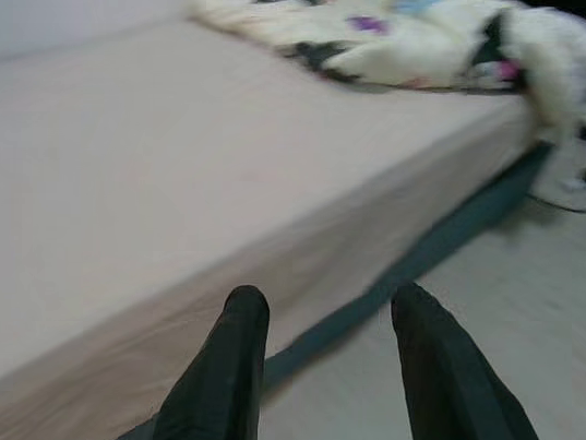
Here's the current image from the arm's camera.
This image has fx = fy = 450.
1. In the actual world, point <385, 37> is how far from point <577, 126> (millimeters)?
413 millimetres.
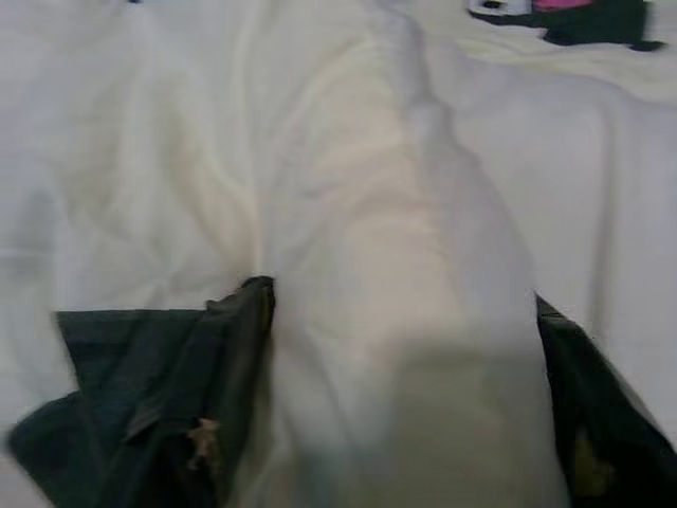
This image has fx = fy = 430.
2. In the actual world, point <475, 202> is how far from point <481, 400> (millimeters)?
36 millimetres.
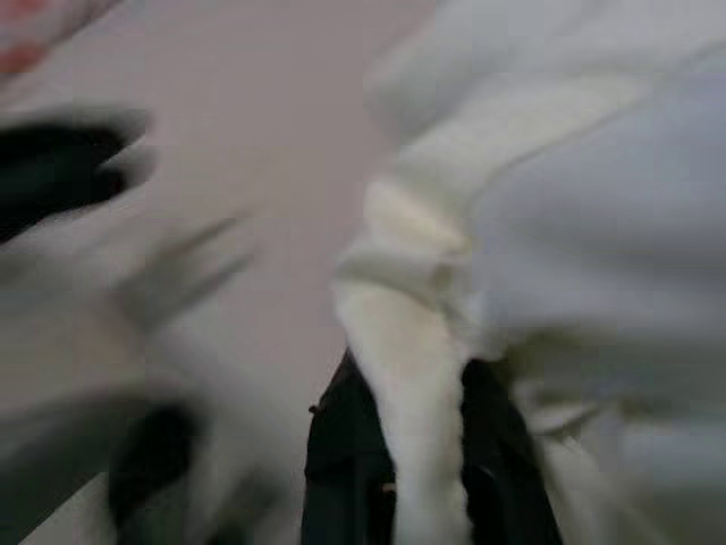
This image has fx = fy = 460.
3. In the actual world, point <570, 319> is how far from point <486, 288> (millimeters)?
13 millimetres.
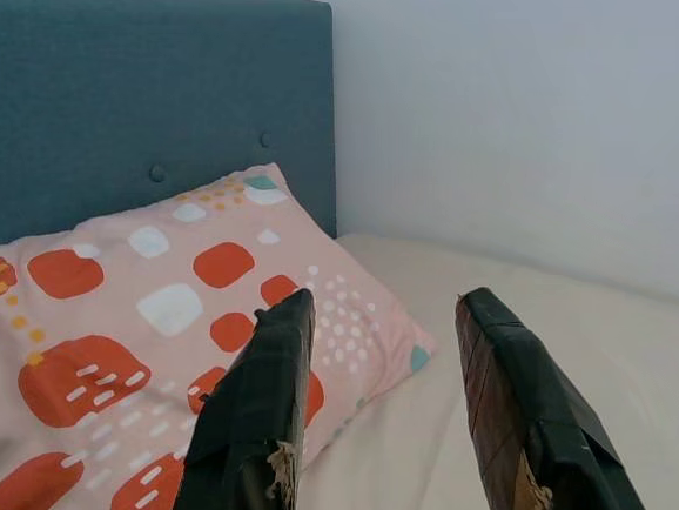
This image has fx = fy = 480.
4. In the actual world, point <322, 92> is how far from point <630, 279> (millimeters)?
607 millimetres.
